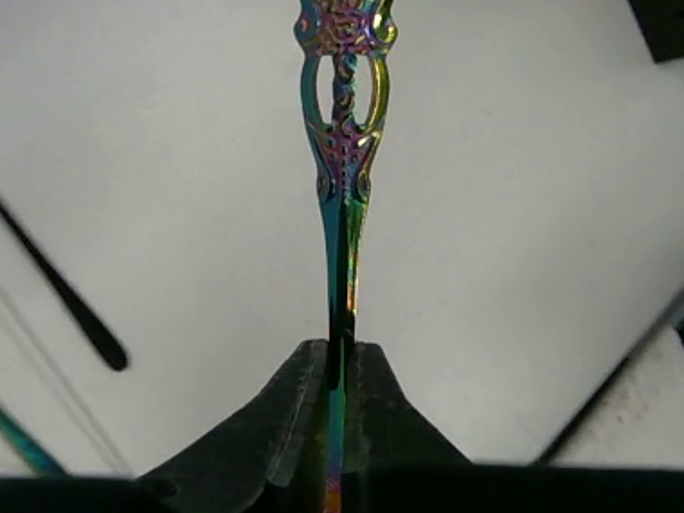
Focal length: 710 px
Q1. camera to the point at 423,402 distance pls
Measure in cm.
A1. About 44.0 cm

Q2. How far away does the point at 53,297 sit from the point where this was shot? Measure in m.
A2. About 0.331 m

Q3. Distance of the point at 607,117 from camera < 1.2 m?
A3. Yes

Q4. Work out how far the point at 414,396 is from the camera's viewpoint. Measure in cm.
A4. About 43.6 cm

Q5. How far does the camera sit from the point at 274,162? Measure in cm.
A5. About 38.4 cm

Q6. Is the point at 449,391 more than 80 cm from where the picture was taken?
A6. No

